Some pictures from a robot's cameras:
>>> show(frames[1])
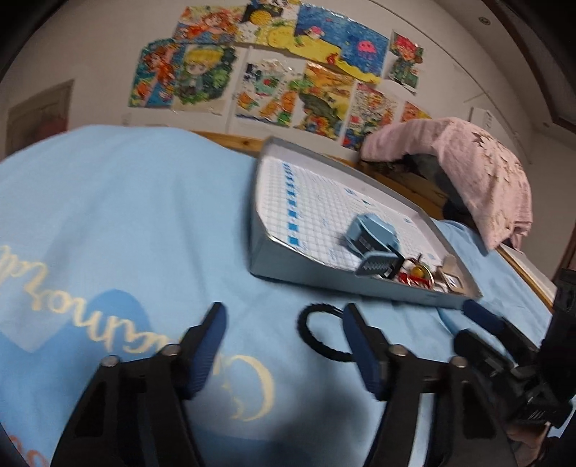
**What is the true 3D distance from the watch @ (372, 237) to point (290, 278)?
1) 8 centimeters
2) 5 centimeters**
1)

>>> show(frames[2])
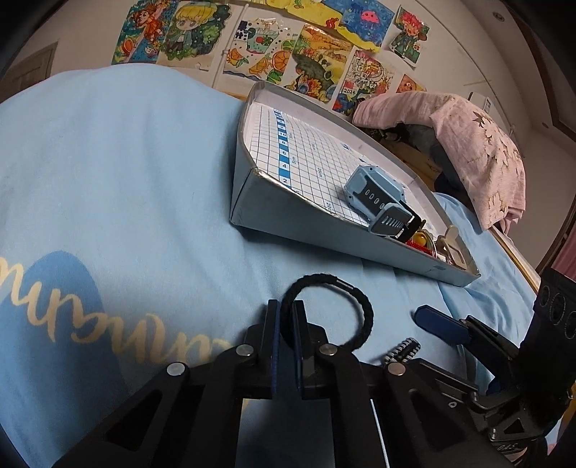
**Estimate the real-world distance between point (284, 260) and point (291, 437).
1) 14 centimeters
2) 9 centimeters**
2)

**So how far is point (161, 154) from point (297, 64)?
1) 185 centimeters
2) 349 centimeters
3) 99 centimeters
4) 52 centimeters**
3)

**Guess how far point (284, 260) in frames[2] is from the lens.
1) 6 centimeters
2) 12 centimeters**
2)

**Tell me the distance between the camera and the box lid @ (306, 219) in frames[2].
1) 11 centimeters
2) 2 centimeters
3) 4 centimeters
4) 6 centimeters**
1)

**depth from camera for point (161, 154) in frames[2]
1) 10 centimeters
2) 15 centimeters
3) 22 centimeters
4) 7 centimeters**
1)

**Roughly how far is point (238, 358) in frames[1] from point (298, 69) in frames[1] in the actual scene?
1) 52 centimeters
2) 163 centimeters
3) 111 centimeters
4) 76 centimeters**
3)

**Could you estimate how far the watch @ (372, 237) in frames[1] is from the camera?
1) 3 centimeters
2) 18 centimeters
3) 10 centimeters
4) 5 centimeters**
2)

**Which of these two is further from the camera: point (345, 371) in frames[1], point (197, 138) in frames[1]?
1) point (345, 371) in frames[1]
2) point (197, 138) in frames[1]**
2)

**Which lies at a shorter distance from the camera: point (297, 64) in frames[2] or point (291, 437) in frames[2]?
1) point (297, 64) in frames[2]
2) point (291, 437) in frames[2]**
2)

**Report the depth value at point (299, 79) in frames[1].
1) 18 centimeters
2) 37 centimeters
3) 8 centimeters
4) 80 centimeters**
4)

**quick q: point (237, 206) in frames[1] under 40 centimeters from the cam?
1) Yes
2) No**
1)

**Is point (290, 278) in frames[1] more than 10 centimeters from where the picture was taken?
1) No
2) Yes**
2)

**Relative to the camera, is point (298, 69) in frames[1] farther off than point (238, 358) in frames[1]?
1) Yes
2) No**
1)

